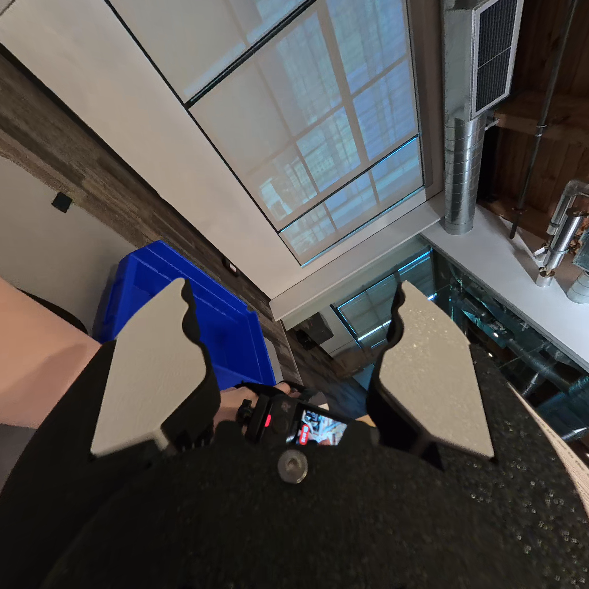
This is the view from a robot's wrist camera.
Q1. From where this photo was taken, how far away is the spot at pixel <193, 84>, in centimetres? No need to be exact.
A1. It's about 205 centimetres away.

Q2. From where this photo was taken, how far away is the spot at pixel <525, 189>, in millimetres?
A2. About 2322 millimetres from the camera.

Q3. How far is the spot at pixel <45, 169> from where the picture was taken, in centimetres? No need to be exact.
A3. Somewhere near 142 centimetres.

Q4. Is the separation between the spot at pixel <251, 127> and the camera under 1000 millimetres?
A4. no

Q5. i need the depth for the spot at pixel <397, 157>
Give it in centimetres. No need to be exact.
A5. Close to 307 centimetres.

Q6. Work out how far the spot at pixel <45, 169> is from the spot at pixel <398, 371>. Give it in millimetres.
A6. I'd say 2112 millimetres.

